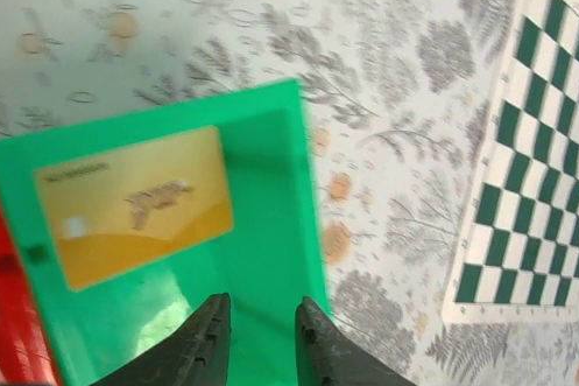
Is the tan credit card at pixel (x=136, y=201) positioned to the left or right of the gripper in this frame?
Left
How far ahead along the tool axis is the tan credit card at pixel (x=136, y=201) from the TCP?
73 millimetres
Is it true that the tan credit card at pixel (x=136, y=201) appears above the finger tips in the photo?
Yes
